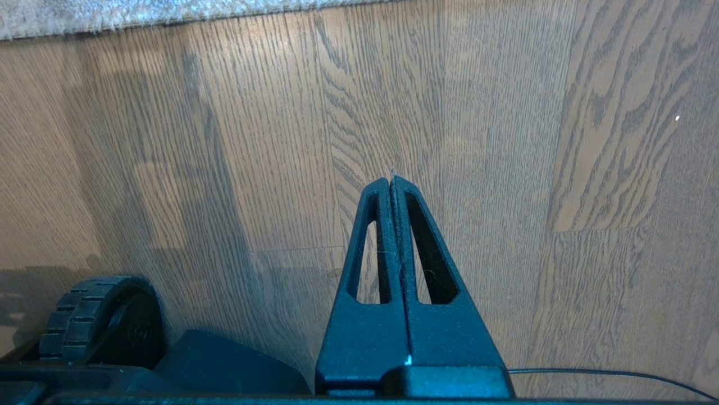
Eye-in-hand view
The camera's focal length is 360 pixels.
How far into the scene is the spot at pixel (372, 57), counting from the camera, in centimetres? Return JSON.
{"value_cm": 36.0}
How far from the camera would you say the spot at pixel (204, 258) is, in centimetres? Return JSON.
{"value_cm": 46.9}
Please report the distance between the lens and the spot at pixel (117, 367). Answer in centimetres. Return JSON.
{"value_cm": 32.5}
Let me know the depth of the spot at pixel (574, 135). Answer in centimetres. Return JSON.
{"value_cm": 38.6}
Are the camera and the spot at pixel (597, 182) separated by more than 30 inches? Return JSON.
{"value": false}
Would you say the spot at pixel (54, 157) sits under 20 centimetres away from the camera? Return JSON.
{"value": false}
